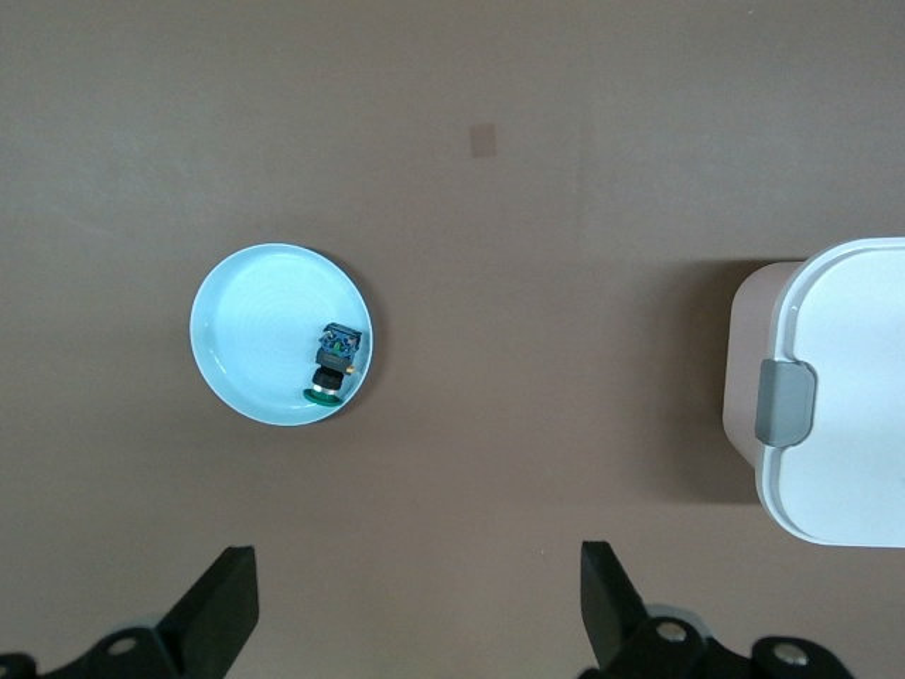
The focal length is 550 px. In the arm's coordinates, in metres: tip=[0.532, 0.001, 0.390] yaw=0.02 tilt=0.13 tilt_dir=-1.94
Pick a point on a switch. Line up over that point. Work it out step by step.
Switch: pixel (335, 361)
Where the gripper would land: (465, 326)
Offset right in the picture ≈ -0.126 m
Offset up in the picture ≈ -0.026 m
Picture right, in the arm's axes = (cos(yaw), sin(yaw)) = (cos(0.02), sin(0.02)) = (1.000, 0.020)
Picture up, in the arm's axes = (-sin(yaw), cos(yaw)) = (-0.020, 1.000)
Move = offset right · picture right + offset up · picture up = -0.126 · (1.000, 0.020) + (-0.026) · (-0.020, 1.000) = (-0.125, -0.029) m
Goal = tip + move = (0.532, 0.001) + (-0.125, -0.029) = (0.407, -0.028) m
Distance to move = √((-0.125)² + (-0.029)²) = 0.128 m
Lined up before moving (within 0.02 m)? 0.128 ≥ 0.02, so no
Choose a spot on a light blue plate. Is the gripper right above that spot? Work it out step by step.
Light blue plate: pixel (269, 333)
Where the gripper would land: (465, 326)
Offset right in the picture ≈ -0.202 m
Offset up in the picture ≈ -0.003 m
Picture right, in the arm's axes = (cos(yaw), sin(yaw)) = (cos(0.02), sin(0.02)) = (1.000, 0.020)
Picture up, in the arm's axes = (-sin(yaw), cos(yaw)) = (-0.020, 1.000)
Move = offset right · picture right + offset up · picture up = -0.202 · (1.000, 0.020) + (-0.003) · (-0.020, 1.000) = (-0.202, -0.007) m
Goal = tip + move = (0.532, 0.001) + (-0.202, -0.007) = (0.330, -0.006) m
Distance to move = √((-0.202)² + (-0.007)²) = 0.202 m
Lined up (within 0.02 m)? 0.202 ≥ 0.02, so no
